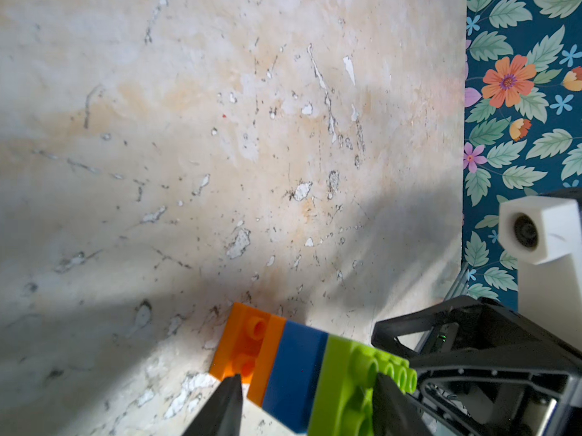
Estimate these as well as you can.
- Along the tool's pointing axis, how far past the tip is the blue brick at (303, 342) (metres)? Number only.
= 0.014
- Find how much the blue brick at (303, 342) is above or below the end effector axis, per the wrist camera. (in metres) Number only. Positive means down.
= -0.005
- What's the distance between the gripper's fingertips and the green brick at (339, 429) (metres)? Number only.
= 0.014
